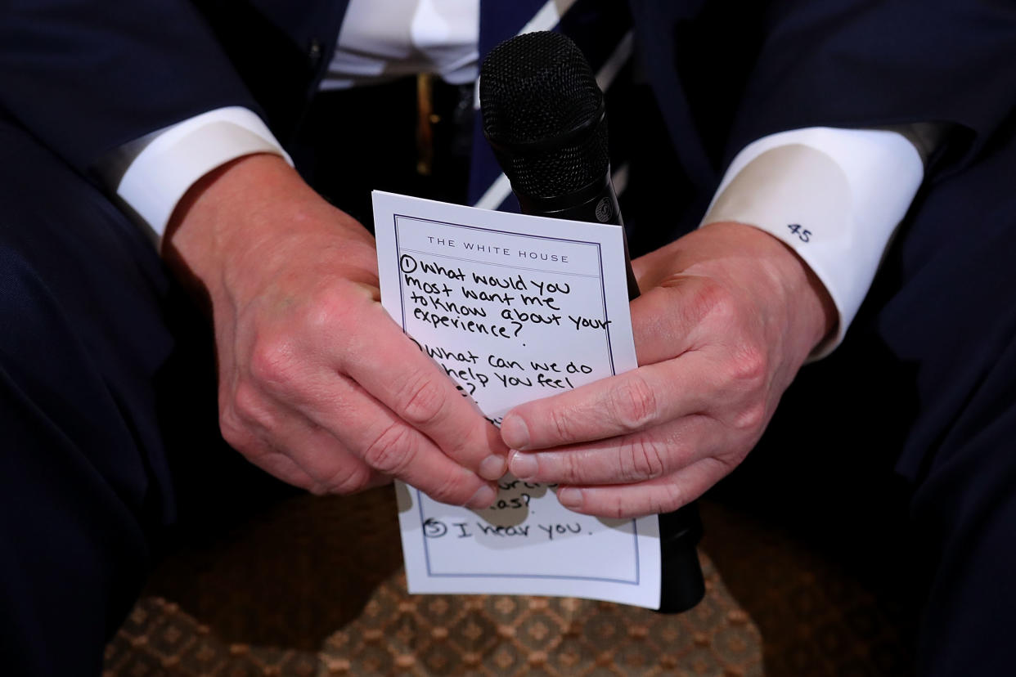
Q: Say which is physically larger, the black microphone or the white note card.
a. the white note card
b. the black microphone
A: b. the black microphone
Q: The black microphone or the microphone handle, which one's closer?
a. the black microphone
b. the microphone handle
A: a. the black microphone
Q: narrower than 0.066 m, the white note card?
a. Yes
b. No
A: b. No
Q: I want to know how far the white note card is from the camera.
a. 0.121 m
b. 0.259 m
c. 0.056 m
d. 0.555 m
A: d. 0.555 m
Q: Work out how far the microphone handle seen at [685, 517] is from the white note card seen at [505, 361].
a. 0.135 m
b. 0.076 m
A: a. 0.135 m
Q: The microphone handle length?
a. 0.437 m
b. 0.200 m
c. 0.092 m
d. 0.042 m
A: b. 0.200 m
